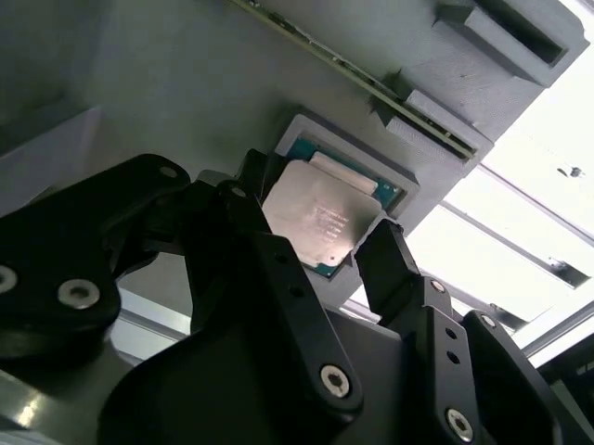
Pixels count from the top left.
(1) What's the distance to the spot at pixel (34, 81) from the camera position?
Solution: 140 millimeters
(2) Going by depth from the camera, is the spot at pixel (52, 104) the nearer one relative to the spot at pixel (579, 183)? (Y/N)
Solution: Y
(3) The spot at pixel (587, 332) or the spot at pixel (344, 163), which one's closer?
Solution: The spot at pixel (344, 163)
